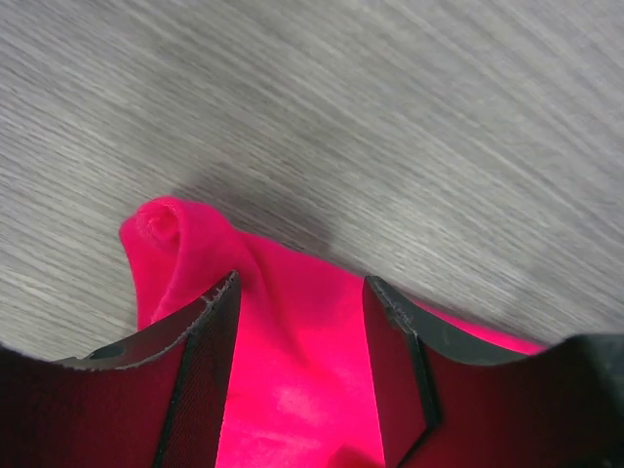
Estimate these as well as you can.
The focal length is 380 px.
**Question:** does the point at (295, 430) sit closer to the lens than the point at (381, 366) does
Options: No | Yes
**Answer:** No

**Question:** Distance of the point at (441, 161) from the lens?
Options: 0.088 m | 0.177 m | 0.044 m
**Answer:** 0.177 m

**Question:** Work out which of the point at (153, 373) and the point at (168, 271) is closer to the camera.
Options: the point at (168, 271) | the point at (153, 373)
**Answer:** the point at (153, 373)

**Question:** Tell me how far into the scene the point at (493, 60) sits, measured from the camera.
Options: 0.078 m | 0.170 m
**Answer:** 0.170 m

